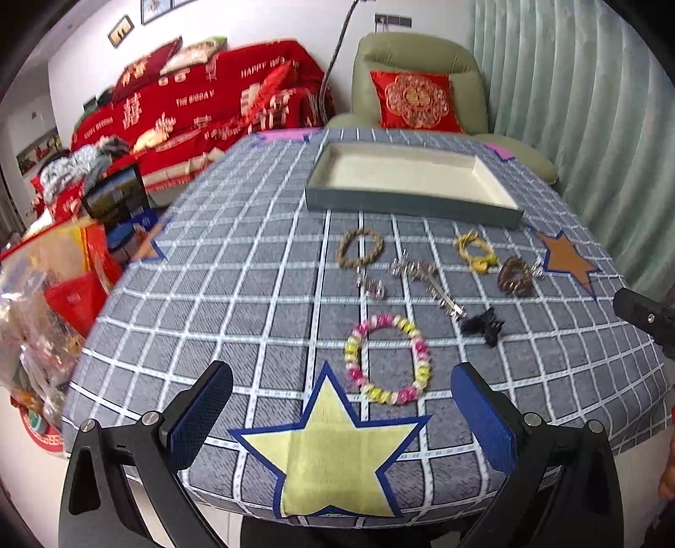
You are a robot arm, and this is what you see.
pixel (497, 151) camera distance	55.7 cm
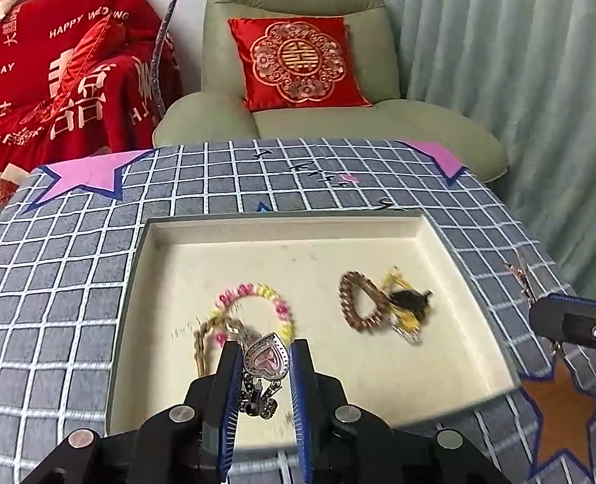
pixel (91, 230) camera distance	31.5 cm
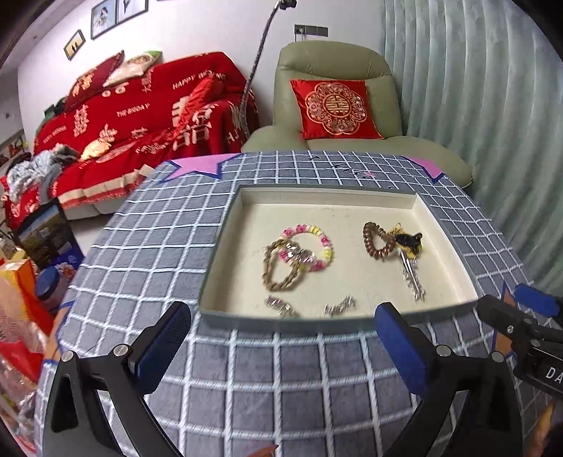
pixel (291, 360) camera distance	16.3 cm
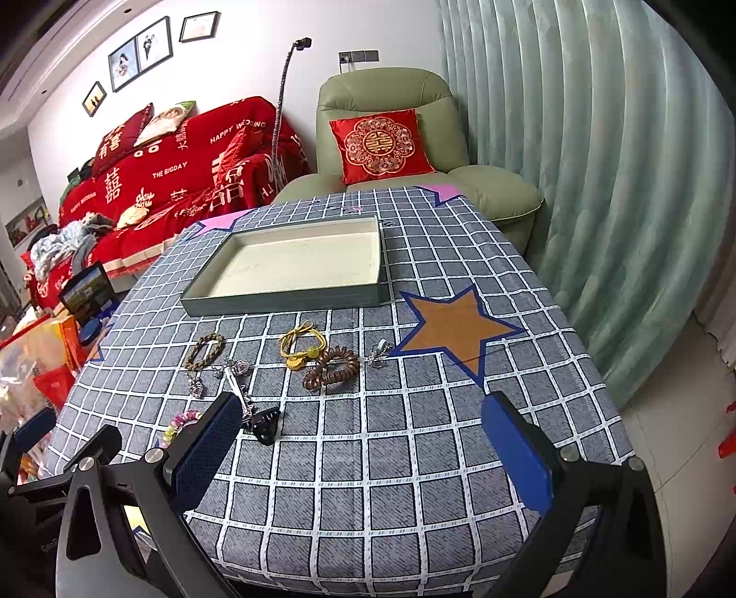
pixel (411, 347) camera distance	29.6 cm
